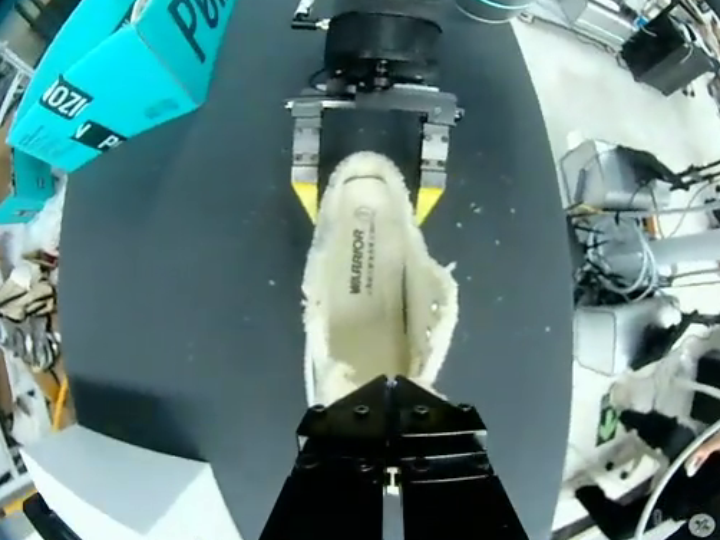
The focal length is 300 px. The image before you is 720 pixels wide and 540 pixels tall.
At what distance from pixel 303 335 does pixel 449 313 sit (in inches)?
5.70

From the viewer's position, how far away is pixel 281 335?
0.263 metres

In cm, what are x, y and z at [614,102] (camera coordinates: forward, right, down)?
(106.4, 141.4, -97.3)

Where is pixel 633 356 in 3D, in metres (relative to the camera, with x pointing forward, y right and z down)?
(0.656, 0.877, 0.287)

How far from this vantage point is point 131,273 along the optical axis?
0.267 metres

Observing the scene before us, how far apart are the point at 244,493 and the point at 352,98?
0.395 m

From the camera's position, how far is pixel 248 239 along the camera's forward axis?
269 mm

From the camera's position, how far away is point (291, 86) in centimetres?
27.7

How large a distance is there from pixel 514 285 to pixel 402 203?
0.141 metres

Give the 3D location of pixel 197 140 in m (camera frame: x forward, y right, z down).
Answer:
(0.274, -0.180, -0.139)

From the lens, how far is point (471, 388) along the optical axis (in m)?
0.261

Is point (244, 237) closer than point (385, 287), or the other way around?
point (385, 287)

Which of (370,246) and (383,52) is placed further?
(370,246)

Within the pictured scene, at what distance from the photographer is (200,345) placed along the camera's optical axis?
26.3cm

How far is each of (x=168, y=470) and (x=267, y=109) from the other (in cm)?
39.6

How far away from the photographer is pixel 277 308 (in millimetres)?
265

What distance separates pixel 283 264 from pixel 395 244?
0.102 m

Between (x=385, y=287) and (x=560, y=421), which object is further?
(x=560, y=421)

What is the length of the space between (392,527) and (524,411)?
198 millimetres

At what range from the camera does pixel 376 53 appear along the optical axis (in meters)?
0.122

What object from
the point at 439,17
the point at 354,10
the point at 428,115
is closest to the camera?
the point at 354,10

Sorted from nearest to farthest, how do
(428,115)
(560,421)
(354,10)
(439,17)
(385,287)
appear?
1. (354,10)
2. (428,115)
3. (385,287)
4. (560,421)
5. (439,17)

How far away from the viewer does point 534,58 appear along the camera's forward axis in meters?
1.064
